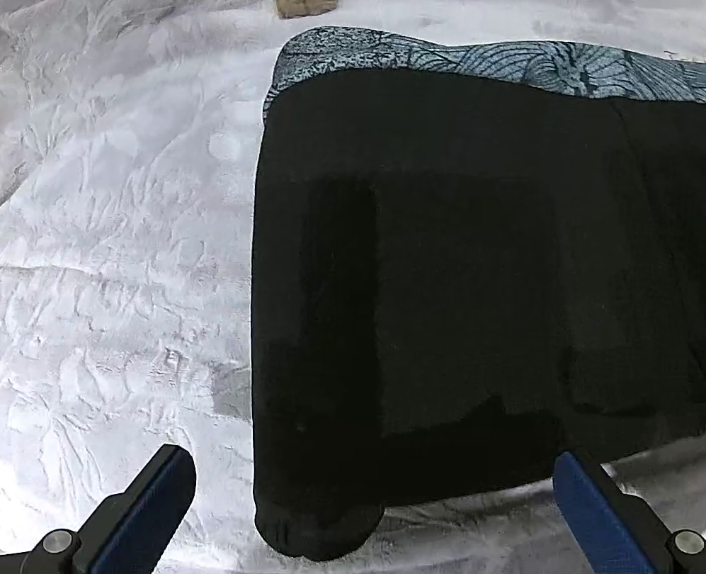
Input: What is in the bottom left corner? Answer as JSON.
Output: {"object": "gripper finger"}
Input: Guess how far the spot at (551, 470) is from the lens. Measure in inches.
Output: 5.2
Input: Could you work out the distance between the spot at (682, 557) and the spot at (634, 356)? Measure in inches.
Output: 3.9
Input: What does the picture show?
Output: A folded black garment with a blue-grey patterned strip along its top edge lies on a wrinkled whitish cloth, with two gripper fingers at the bottom corners.
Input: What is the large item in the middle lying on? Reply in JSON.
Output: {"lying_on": "wrinkled whitish cloth"}
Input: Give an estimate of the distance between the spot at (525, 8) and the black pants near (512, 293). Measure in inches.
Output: 10.0
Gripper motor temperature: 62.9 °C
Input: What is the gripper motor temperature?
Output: The gripper motor temperature is 62.9 °C.
